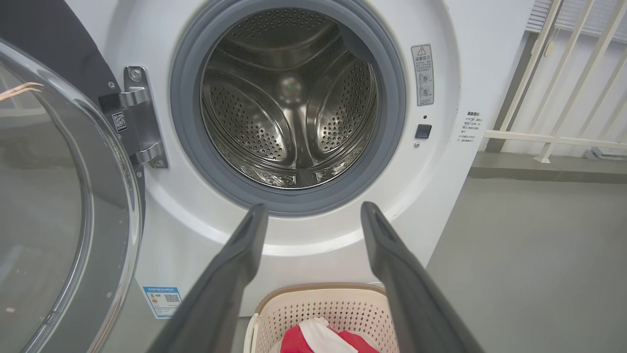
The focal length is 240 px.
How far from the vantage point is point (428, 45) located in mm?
327

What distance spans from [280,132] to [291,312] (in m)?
0.507

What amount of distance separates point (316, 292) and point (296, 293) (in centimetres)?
4.4

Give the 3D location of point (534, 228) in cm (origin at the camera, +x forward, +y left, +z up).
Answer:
(104.2, -98.0, -16.5)

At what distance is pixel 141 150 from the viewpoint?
0.327 m

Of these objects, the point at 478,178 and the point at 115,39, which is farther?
the point at 478,178

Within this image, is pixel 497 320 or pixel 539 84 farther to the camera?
pixel 539 84

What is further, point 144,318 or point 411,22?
point 144,318

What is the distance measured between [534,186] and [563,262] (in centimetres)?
77.0

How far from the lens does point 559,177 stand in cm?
150.4

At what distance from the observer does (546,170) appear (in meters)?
1.483

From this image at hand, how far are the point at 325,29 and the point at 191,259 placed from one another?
1.957 ft

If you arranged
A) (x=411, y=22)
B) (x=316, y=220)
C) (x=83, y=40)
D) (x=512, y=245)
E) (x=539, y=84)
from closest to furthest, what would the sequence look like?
(x=83, y=40) → (x=411, y=22) → (x=316, y=220) → (x=512, y=245) → (x=539, y=84)

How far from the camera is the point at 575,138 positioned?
1.513m

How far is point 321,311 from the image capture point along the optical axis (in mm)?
536

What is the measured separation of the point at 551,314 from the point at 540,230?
0.519 meters

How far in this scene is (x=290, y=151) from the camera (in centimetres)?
78.9

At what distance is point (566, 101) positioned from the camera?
1426 mm

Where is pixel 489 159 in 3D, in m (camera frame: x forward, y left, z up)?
(1.539, -1.140, 0.207)

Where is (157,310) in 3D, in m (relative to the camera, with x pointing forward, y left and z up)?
(0.530, 0.357, -0.270)

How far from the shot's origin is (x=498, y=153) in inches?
66.74

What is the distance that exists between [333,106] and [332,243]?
0.417 m

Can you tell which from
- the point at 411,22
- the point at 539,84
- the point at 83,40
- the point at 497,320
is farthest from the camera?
the point at 539,84
